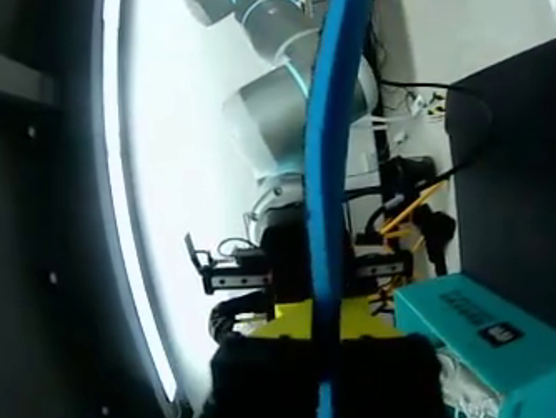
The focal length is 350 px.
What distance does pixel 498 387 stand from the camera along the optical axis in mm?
320

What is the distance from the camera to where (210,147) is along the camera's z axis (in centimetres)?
312.6

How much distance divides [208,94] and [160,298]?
2.06 metres

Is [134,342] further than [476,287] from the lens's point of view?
Yes

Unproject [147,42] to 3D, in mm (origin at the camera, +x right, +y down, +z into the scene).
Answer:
(-1323, -1574, 2981)

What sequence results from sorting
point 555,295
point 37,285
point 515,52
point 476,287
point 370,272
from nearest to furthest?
point 370,272 → point 555,295 → point 476,287 → point 515,52 → point 37,285

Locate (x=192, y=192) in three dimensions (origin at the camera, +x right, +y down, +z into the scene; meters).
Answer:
(-0.797, -0.145, 3.190)

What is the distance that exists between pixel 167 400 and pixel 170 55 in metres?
3.43

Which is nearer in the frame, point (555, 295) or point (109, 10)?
point (555, 295)

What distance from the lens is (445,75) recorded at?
1918mm

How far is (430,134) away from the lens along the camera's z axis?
2.28 metres

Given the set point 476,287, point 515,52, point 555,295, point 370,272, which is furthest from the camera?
point 515,52

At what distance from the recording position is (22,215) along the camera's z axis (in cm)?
244.0

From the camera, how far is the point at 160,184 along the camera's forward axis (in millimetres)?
3188

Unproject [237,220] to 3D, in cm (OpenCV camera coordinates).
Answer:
(-37.6, 10.9, 321.8)

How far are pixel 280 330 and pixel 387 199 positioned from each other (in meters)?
3.27

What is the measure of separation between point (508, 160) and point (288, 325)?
0.53 metres

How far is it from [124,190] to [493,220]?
2997 mm

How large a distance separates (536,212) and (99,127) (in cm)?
310.5

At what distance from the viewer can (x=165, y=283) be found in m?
3.35

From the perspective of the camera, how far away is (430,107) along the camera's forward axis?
2.20 metres

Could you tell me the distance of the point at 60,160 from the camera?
9.021 ft

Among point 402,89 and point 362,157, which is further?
point 362,157
